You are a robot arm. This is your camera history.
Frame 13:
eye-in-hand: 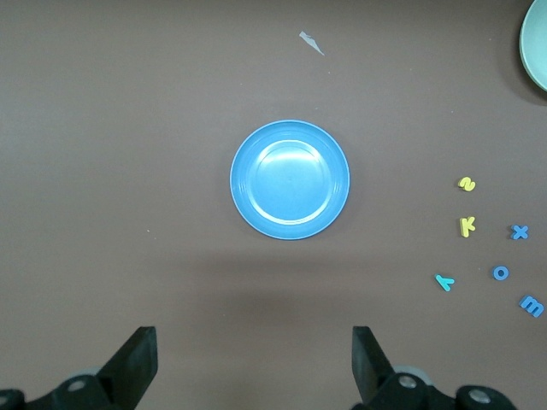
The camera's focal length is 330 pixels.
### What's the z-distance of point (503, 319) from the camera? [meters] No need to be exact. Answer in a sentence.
From the viewpoint of this photo, point (503, 319) is 0.58 m away.

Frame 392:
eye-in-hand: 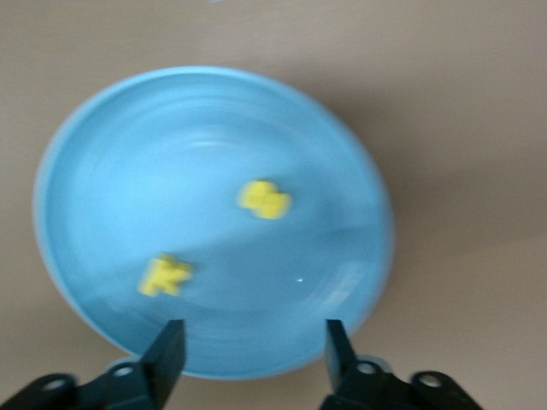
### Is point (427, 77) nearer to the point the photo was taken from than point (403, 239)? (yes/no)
yes

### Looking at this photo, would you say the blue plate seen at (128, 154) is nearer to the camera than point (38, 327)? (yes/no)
yes

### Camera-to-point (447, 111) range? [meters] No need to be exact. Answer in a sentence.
Measured from the camera, point (447, 111) is 0.19 m away.

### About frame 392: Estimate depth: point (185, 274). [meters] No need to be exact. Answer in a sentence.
The distance from the camera to point (185, 274) is 0.21 m.

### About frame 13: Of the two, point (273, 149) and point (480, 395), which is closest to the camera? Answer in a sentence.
Weighing point (273, 149) against point (480, 395) for camera distance, the nearer is point (480, 395).

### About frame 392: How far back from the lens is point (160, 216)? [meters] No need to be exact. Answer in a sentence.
From where the picture was taken, point (160, 216) is about 0.20 m away.

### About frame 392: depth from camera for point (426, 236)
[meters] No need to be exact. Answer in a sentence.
The distance between the camera and point (426, 236) comes out to 0.21 m.

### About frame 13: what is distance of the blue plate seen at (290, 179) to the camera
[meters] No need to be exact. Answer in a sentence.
In camera coordinates, the blue plate seen at (290, 179) has a depth of 0.56 m.

